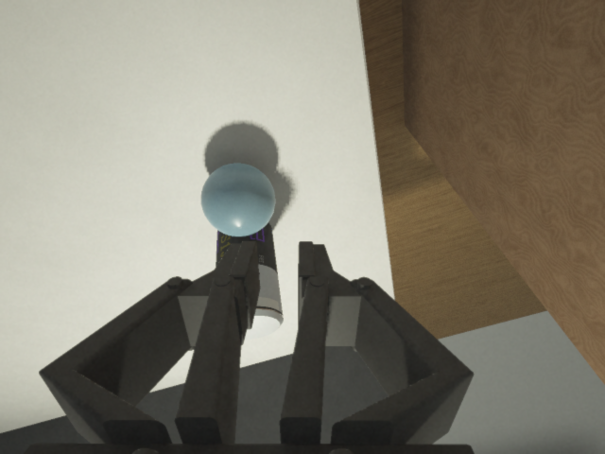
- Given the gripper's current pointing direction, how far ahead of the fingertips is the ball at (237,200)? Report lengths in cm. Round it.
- 11 centimetres
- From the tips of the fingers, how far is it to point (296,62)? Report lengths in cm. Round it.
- 16 centimetres
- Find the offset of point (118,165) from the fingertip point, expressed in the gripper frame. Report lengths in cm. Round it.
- Left 15 centimetres; up 1 centimetre; forward 14 centimetres
